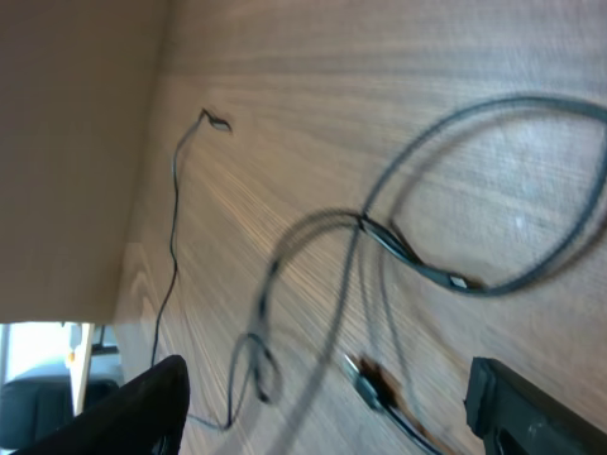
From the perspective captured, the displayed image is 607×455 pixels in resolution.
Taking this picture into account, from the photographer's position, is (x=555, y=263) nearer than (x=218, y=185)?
Yes

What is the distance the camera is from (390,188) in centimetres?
21.1

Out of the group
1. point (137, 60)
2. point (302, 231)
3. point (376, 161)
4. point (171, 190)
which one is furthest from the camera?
point (137, 60)

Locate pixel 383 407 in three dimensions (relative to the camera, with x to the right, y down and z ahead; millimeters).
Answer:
(40, 89, 200)

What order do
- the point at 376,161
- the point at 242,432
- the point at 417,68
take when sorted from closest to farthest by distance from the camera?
1. the point at 417,68
2. the point at 376,161
3. the point at 242,432

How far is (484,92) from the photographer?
0.548 ft

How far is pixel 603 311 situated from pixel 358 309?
12.2 centimetres

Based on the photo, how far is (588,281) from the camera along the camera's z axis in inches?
5.02

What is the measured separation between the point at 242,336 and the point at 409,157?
0.716 ft

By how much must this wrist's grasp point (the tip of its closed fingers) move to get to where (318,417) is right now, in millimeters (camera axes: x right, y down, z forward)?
(2, 81, 153)

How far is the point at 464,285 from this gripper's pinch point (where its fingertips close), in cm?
9.5

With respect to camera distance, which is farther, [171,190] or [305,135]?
[171,190]

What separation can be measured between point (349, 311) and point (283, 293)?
0.245ft

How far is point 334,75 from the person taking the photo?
0.263m

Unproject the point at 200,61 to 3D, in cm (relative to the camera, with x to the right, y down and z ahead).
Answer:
(-12.5, -20.4, 51.1)

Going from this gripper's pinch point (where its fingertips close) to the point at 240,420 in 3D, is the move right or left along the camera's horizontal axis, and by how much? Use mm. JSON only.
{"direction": "left", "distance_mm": 57}

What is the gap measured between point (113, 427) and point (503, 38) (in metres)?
0.183

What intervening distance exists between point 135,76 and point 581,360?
0.760m

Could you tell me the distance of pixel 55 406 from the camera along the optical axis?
2.413 meters

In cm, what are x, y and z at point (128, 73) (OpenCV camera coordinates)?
(-29.3, -25.9, 71.1)

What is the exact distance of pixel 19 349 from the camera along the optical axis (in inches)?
94.95

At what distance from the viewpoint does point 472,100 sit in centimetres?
17.2

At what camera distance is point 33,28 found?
2.090 ft

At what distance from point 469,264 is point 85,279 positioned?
80.7cm

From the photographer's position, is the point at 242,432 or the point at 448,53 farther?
the point at 242,432

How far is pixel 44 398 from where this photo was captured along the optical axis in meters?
2.390

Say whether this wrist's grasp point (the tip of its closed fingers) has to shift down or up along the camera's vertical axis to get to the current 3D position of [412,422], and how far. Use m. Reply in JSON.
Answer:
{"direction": "down", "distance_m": 0.056}
